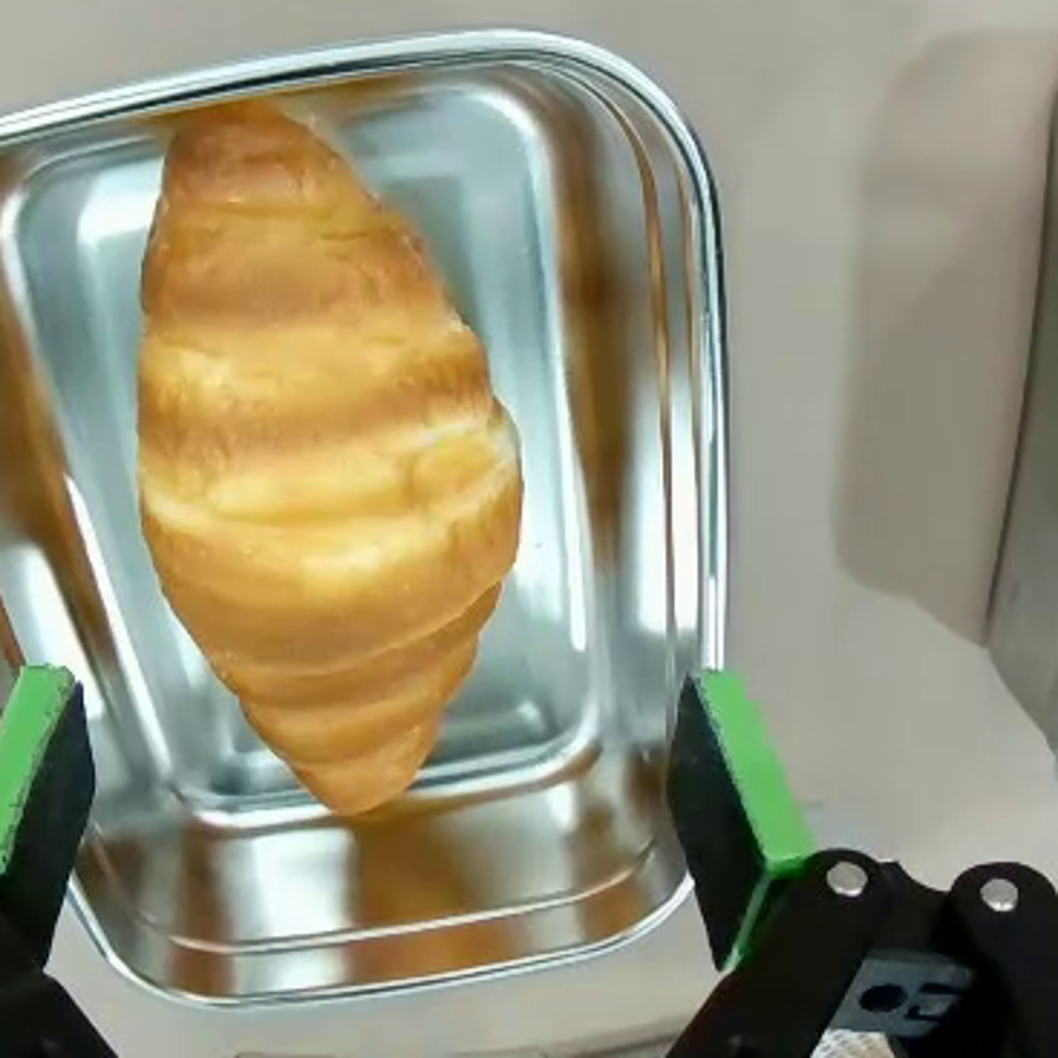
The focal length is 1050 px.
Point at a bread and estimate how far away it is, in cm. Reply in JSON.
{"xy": [330, 442], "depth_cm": 16.3}
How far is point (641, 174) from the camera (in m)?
0.159
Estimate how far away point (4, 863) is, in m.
0.098
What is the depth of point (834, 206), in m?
0.199
